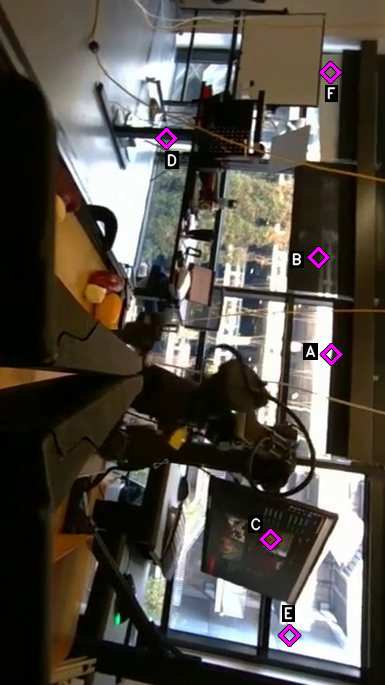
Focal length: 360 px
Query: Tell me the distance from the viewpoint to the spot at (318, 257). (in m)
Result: Approximately 3.43 m.
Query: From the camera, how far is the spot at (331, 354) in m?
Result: Roughly 3.26 m from the viewpoint.
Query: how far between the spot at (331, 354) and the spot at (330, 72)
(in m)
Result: Looks like 3.12 m.
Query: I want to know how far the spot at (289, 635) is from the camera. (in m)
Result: 2.87 m from the camera.
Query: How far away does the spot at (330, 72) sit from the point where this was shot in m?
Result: Somewhere near 3.88 m.
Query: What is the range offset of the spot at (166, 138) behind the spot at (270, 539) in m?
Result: Roughly 1.76 m.
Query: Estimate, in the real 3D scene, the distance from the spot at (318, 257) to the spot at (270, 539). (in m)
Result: Around 2.91 m, point to point.
